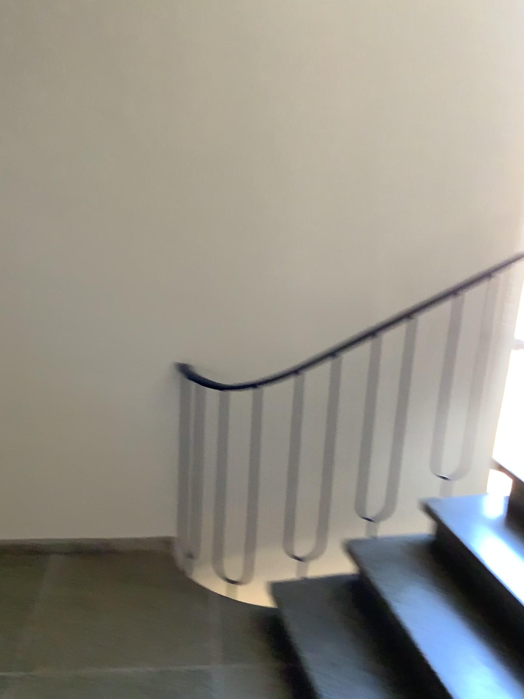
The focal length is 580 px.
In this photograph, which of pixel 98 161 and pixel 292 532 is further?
pixel 292 532

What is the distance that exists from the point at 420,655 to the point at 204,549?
1.19 m

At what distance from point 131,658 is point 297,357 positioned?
132 cm

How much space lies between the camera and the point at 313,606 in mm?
2170

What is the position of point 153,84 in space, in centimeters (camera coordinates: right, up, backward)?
(-41, 98, -221)

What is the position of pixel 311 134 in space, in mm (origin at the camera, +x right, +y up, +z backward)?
(201, 832, -2326)

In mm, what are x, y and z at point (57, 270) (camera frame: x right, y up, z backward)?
(-818, 287, -2334)

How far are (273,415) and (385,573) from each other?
81 centimetres

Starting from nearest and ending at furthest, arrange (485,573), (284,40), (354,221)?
1. (485,573)
2. (284,40)
3. (354,221)

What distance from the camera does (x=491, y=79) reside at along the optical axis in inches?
92.9

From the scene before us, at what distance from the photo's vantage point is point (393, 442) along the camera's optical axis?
2.57 m

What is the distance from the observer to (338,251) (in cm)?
246

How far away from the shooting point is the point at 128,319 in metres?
2.42

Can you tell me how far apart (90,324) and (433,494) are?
1.80m

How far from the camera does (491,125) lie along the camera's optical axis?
2412 mm

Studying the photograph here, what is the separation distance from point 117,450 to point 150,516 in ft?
1.18

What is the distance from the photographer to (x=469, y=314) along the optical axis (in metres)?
2.61

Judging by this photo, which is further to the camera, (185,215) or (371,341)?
(371,341)

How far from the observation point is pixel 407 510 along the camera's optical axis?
9.23 feet

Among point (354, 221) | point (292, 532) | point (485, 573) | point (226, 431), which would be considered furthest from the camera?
point (292, 532)

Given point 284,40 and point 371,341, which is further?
point 371,341

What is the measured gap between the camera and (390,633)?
200 cm

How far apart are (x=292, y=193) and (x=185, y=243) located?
1.57 feet
